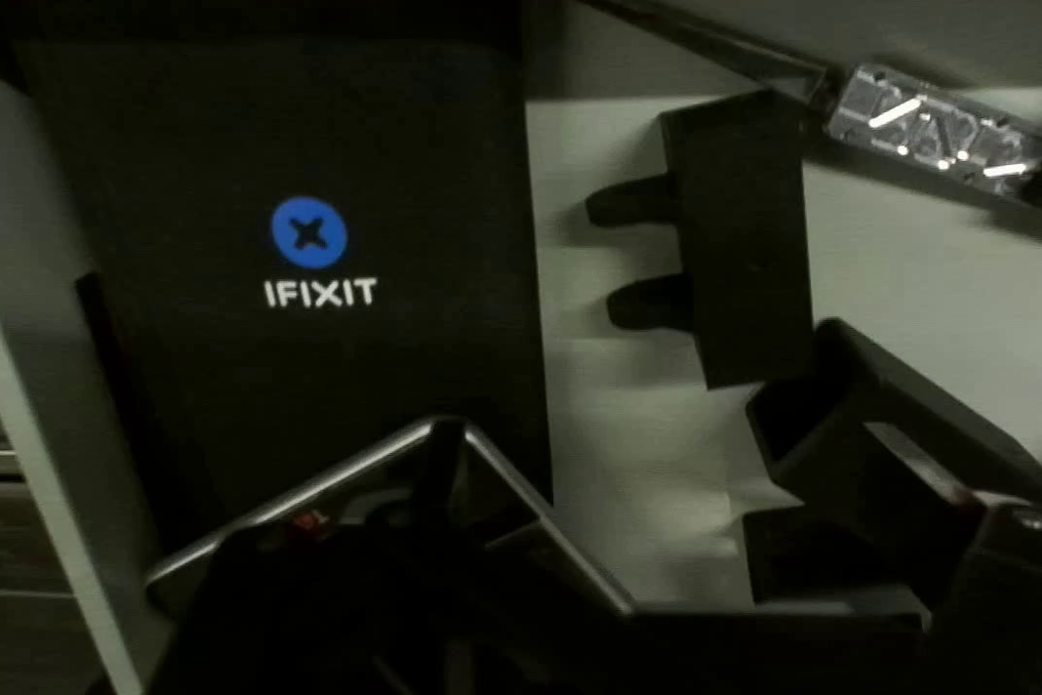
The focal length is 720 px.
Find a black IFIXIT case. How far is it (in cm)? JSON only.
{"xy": [307, 383], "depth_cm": 22.5}
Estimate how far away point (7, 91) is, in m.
0.20
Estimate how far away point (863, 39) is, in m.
0.20
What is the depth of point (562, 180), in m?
0.22
